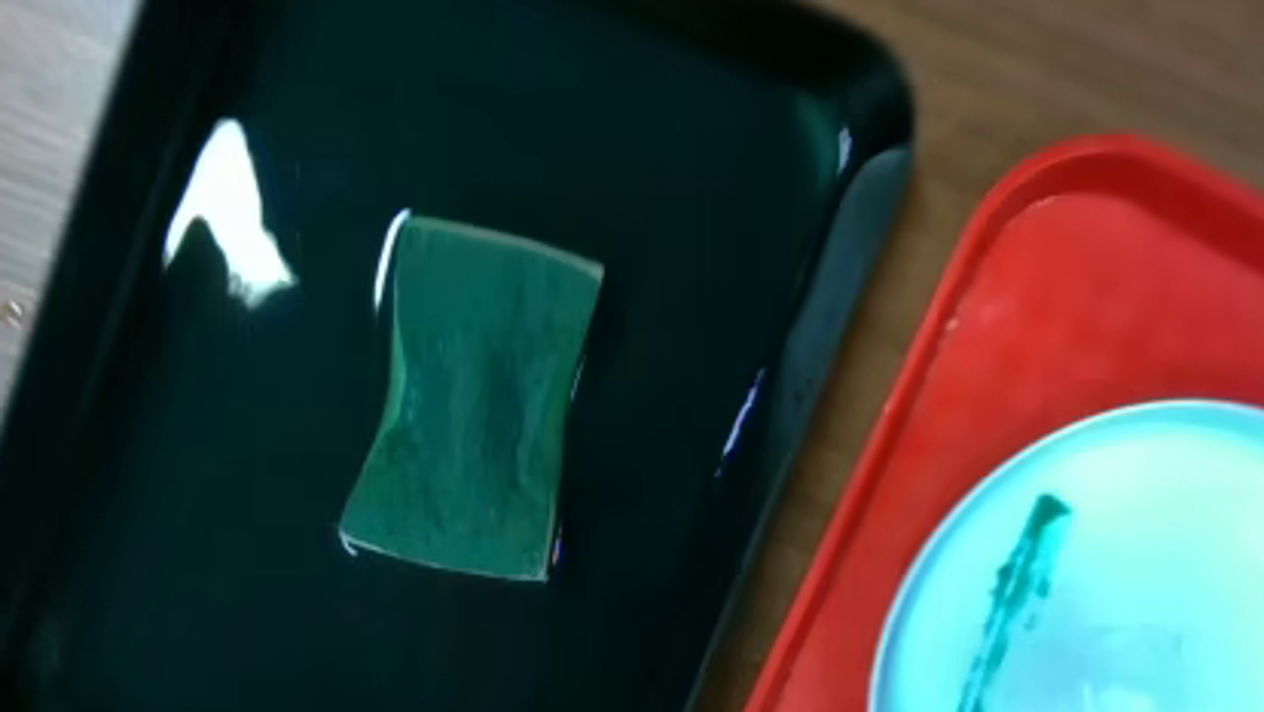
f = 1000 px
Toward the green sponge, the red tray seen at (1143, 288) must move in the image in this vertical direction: down.
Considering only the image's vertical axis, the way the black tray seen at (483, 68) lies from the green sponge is up.
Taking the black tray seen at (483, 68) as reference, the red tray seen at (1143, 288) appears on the right side in the photo.
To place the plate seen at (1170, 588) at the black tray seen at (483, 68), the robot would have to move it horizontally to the left in the image.
